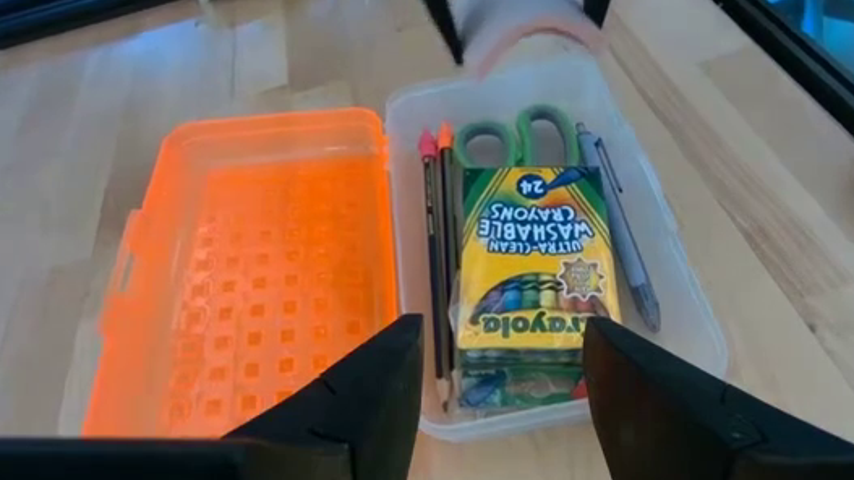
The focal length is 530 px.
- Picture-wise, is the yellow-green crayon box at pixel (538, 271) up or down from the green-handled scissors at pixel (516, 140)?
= down
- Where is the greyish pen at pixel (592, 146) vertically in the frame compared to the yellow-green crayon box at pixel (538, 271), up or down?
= up
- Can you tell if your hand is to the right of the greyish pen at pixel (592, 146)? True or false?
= False
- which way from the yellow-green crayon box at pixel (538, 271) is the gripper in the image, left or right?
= left
